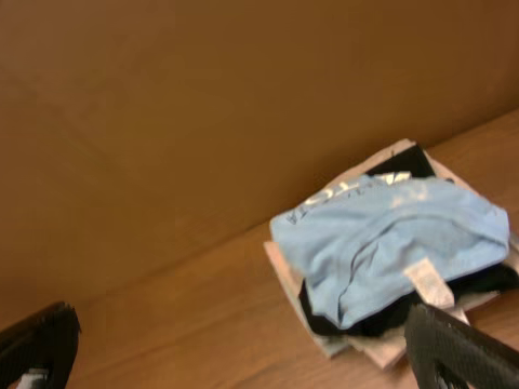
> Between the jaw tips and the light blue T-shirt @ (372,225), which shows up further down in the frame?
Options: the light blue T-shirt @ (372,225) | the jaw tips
the jaw tips
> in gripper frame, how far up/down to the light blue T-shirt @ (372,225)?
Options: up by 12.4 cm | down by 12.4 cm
down by 12.4 cm
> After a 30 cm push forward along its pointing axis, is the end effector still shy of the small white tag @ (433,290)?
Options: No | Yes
No
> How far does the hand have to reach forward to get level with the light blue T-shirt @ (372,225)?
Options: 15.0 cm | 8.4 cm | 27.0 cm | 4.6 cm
27.0 cm
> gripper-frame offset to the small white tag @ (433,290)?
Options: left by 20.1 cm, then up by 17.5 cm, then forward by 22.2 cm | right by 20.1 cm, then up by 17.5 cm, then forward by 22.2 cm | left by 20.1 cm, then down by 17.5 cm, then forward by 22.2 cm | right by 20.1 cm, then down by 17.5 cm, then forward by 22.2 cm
right by 20.1 cm, then down by 17.5 cm, then forward by 22.2 cm
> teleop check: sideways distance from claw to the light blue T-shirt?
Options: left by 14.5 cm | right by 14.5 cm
right by 14.5 cm
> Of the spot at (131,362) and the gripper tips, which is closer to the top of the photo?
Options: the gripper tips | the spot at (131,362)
the gripper tips
